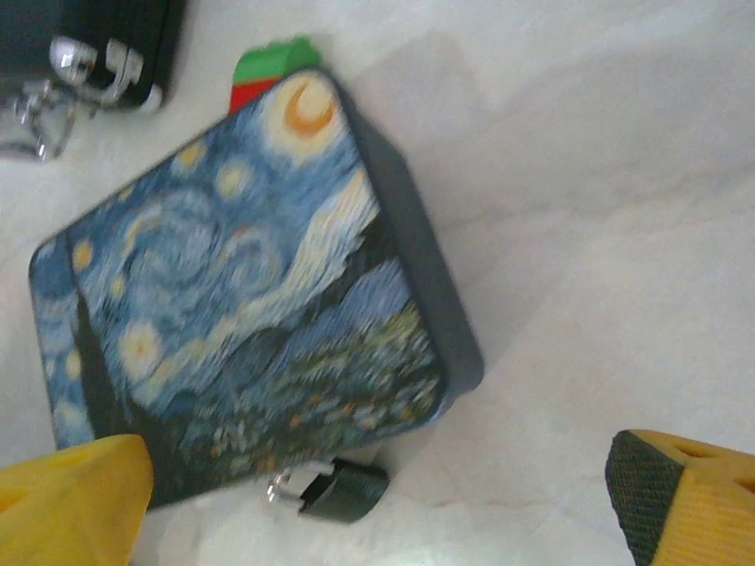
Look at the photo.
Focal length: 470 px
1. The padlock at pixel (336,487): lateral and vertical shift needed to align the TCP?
0.6 inches left, then 3.5 inches down.
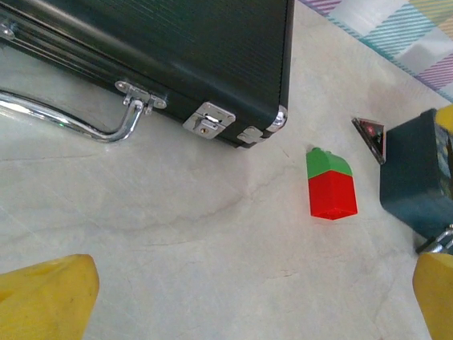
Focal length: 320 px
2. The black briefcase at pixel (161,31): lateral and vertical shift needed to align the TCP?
2.3 inches left, then 2.1 inches up.
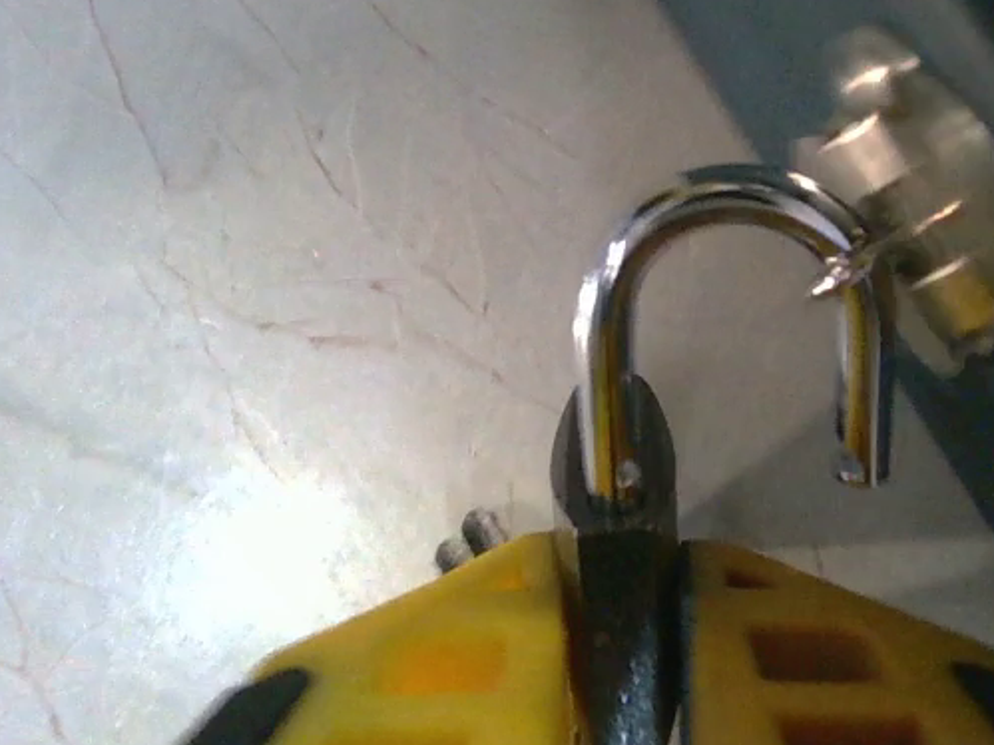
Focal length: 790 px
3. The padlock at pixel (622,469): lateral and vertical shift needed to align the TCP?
0.0 inches left, then 0.8 inches up.
